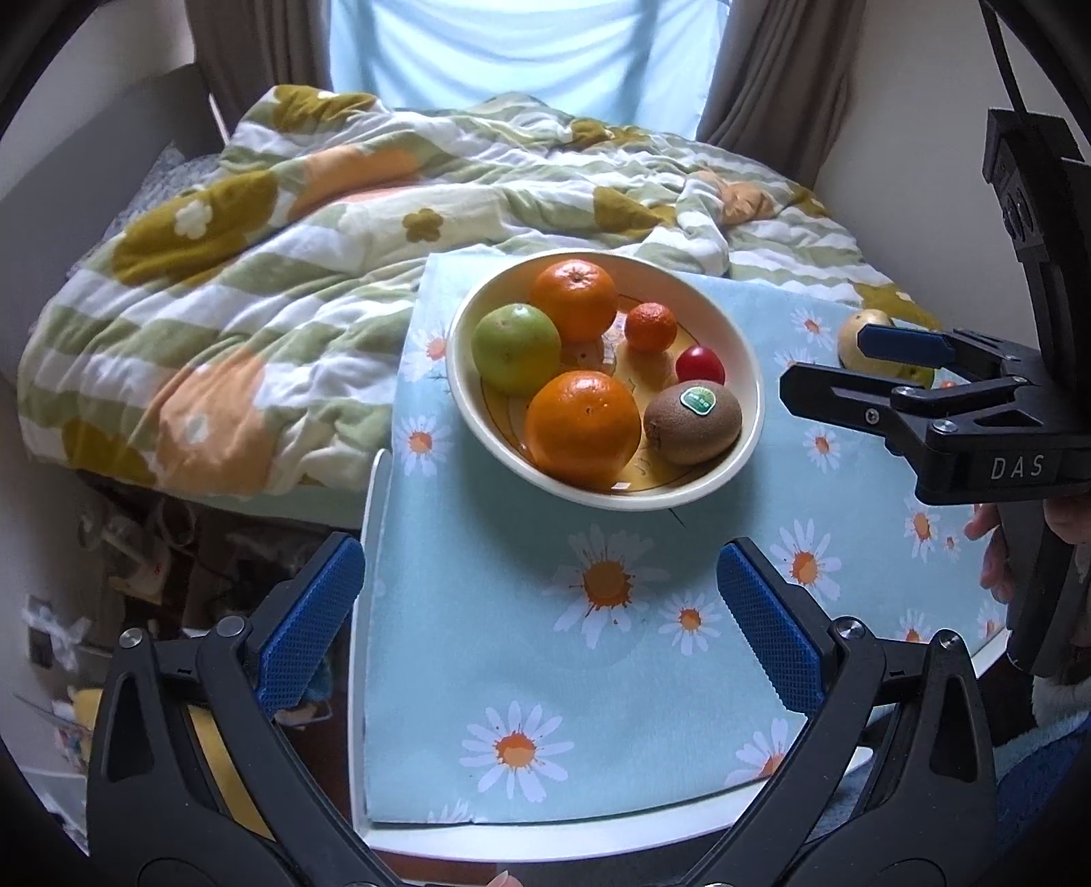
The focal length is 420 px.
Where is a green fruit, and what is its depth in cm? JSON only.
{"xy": [517, 343], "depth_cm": 22.2}
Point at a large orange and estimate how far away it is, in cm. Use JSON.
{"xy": [581, 432], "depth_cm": 19.2}
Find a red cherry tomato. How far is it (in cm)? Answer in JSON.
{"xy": [695, 364], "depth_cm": 25.4}
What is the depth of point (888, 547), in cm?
22.4
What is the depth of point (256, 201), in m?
0.53
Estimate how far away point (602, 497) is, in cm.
19.4
